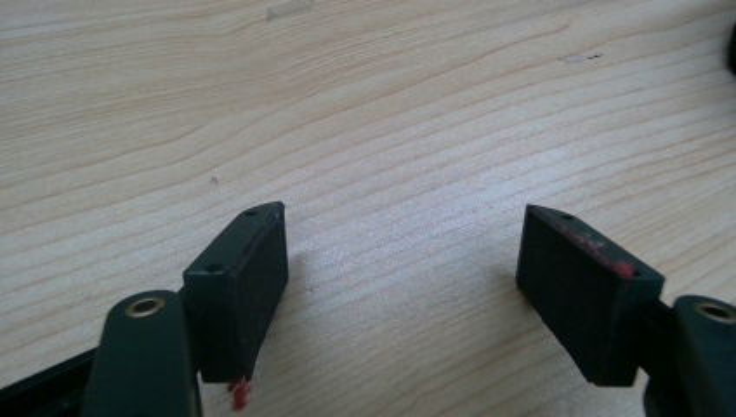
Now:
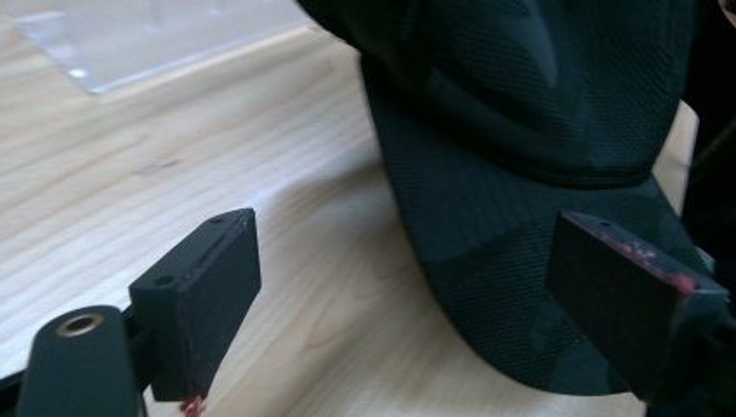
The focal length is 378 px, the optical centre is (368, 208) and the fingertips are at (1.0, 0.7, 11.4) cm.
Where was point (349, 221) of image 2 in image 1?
out of view
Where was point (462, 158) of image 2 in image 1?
out of view
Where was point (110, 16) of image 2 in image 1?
out of view
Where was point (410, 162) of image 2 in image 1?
out of view
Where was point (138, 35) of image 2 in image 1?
out of view
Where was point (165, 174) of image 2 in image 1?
[589, 65]
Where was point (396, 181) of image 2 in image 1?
out of view
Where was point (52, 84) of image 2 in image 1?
out of view
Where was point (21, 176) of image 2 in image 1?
[459, 43]
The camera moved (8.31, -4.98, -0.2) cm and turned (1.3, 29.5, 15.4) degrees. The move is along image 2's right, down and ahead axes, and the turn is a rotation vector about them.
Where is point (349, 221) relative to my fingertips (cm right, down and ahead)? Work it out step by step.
Match in image 1: out of view, so can't triangulate
Depth by eye ≈ 19.6 cm
Right of the camera = (x − centre x) × depth / focal length = (349 − 368) × 19.6 / 378 = -1.0 cm
Down from the camera = (y − centre y) × depth / focal length = (221 − 208) × 19.6 / 378 = 0.7 cm
From the fingertips = (right, down, depth) − fingertips = (-1.0, 0.7, 19.6) − (1.0, 0.7, 11.4) = (-2.0, 0.0, 8.2) cm
Between the fingers? no
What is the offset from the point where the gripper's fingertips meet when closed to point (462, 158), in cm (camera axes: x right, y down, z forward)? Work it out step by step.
Match in image 1: out of view, so can't triangulate
Depth by eye ≈ 15.5 cm
Right of the camera = (x − centre x) × depth / focal length = (462 − 368) × 15.5 / 378 = 3.9 cm
Down from the camera = (y − centre y) × depth / focal length = (158 − 208) × 15.5 / 378 = -2.1 cm
From the fingertips = (right, down, depth) − fingertips = (3.9, -2.1, 15.5) − (1.0, 0.7, 11.4) = (2.9, -2.8, 4.1) cm
Between the fingers? no
